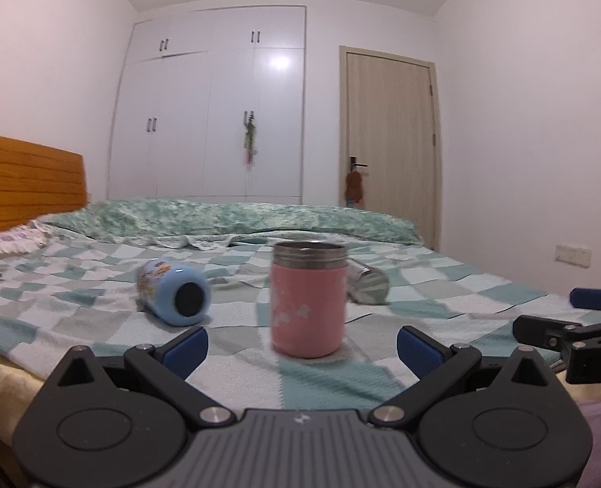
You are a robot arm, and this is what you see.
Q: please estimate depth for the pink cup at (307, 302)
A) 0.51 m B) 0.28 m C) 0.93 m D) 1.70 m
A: B
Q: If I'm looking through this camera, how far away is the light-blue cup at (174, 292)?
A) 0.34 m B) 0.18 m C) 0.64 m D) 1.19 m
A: A
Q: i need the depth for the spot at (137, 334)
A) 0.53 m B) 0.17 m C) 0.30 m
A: C
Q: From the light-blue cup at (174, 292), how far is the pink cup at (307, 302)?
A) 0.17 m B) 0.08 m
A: A
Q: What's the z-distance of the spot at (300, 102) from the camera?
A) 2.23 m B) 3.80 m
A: A
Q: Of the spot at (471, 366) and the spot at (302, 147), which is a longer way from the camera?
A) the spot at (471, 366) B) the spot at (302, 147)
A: B
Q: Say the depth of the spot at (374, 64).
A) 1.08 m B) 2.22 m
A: B
